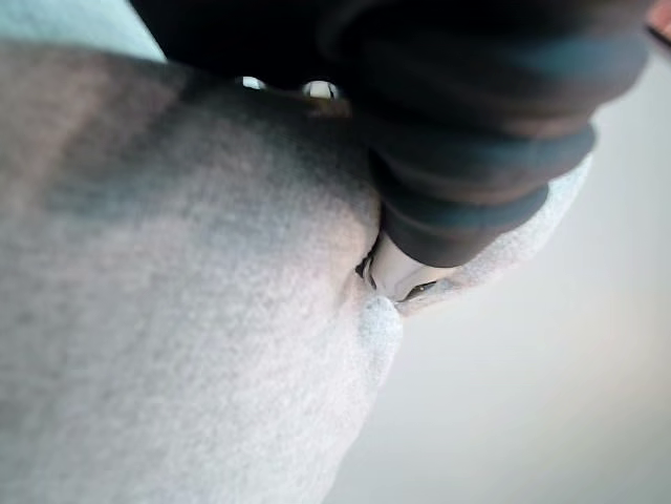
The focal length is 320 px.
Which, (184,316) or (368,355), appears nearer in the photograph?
(184,316)

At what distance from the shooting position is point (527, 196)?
0.248ft

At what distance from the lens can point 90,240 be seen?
0.067 meters

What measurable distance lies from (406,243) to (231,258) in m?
0.044

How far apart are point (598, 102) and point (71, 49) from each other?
3.86 inches

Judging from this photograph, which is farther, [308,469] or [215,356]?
[308,469]

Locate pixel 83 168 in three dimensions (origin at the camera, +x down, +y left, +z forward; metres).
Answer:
(-0.019, 0.054, 0.066)

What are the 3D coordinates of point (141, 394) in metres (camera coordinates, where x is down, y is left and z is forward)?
(0.031, 0.047, 0.074)

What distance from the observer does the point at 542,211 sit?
95 millimetres

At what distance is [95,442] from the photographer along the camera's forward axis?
0.234 feet

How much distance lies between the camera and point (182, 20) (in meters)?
0.068

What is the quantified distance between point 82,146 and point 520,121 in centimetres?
8.5

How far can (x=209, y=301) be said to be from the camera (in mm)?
78

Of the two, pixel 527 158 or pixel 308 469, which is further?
pixel 308 469

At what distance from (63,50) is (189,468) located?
0.101 metres

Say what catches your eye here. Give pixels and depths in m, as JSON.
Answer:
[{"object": "grey fabric", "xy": [158, 315], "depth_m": 0.074}]

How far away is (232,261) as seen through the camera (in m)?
0.080

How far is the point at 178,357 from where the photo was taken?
0.252 feet
